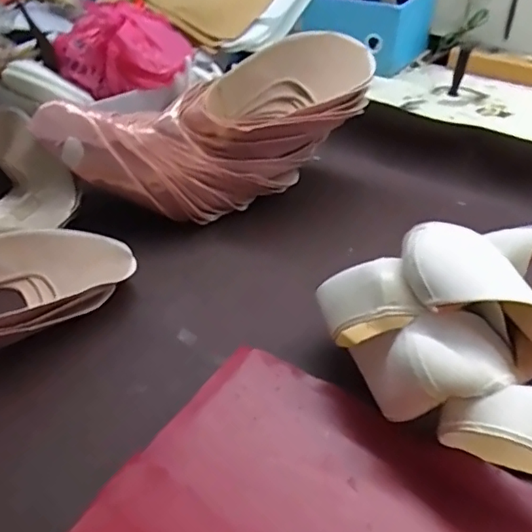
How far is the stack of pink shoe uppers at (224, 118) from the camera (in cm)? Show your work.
Edges: (49, 150), (374, 61)
Actual size ≈ 38.6 cm
Apparent size = √((374 - 49)² + (150 - 61)²) = 337 px
Focal length ≈ 540 px
Distance = focal length × actual size / apparent size = 540 × 38.6 / 337 = 61.9 cm
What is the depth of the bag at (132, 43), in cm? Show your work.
Edges: (54, 50), (193, 50)
Actual size ≈ 19.1 cm
Apparent size = 193 - 54 = 139 px
Distance = focal length × actual size / apparent size = 540 × 19.1 / 139 = 74.2 cm
